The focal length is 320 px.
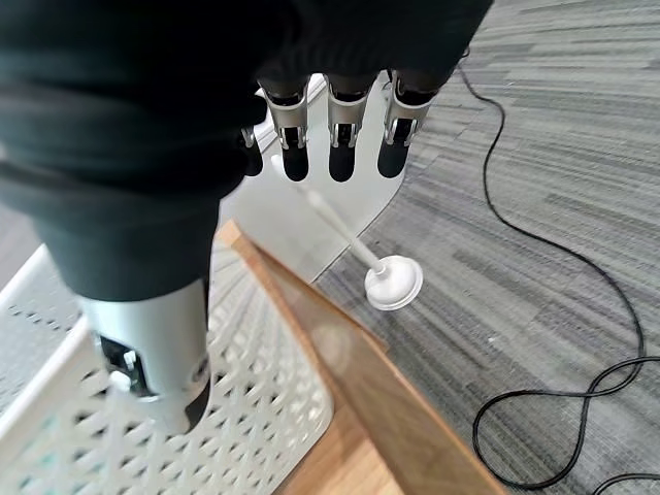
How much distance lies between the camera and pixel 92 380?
0.398ft

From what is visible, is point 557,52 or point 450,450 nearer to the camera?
point 450,450

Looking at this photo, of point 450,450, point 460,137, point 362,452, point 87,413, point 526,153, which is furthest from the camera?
point 460,137

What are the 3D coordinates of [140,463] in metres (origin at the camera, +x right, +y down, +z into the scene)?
(-0.080, 0.092, 0.149)

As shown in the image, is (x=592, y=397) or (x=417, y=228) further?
(x=417, y=228)

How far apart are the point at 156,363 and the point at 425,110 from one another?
13.3 cm

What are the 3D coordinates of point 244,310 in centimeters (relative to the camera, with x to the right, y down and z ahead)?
(-3.5, 2.4, 16.3)

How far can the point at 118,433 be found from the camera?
137 millimetres

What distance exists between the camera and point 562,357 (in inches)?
20.06

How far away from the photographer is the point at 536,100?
2.728 feet

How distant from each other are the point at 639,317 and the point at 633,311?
1.1cm

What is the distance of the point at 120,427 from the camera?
0.136m

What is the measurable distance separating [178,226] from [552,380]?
2.032ft

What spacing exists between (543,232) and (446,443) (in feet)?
1.756

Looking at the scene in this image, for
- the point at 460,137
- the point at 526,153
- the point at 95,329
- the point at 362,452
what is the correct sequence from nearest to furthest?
1. the point at 95,329
2. the point at 362,452
3. the point at 526,153
4. the point at 460,137

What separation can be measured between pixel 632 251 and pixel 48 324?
0.809 m

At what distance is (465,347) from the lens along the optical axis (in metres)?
0.607

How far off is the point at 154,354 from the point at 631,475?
596 mm

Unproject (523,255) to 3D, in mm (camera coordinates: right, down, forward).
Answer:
(409, -14, 638)

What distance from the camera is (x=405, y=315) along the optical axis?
0.722 m

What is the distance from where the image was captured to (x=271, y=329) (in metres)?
0.176

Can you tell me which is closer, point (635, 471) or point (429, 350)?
point (635, 471)

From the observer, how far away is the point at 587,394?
468mm
